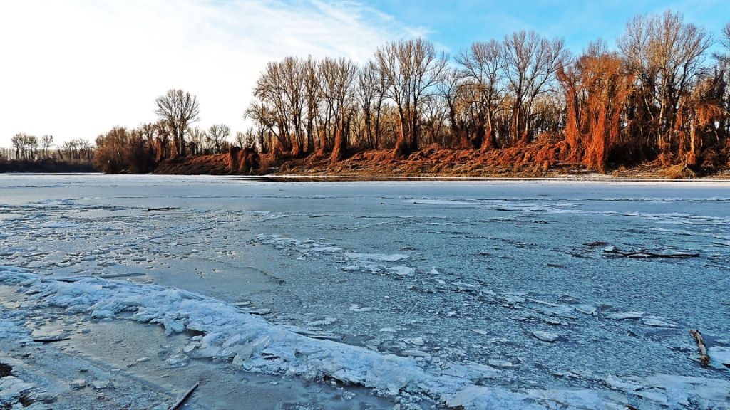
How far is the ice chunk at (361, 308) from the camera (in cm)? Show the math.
Edges: (350, 306), (377, 310)
Physical size ≈ 20.4 cm
Size in pixels = √((377 - 350)² + (310 - 306)²) = 27 px
Focal length ≈ 410 px
Depth = focal length · physical size / size in pixels = 410 · 20.4 / 27 = 309.8 cm
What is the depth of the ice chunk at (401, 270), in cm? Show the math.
Edges: (389, 269), (414, 272)
Physical size ≈ 24.7 cm
Size in pixels = √((414 - 389)² + (272 - 269)²) = 25 px
Depth = focal length · physical size / size in pixels = 410 · 24.7 / 25 = 405.1 cm
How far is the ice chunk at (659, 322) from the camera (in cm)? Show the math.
Edges: (641, 319), (676, 324)
Physical size ≈ 23.1 cm
Size in pixels = √((676 - 641)² + (324 - 319)²) = 35 px
Depth = focal length · physical size / size in pixels = 410 · 23.1 / 35 = 270.6 cm
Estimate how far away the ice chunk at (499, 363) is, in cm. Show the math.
Edges: (488, 362), (513, 365)
Physical size ≈ 13.3 cm
Size in pixels = √((513 - 488)² + (365 - 362)²) = 25 px
Depth = focal length · physical size / size in pixels = 410 · 13.3 / 25 = 218.1 cm
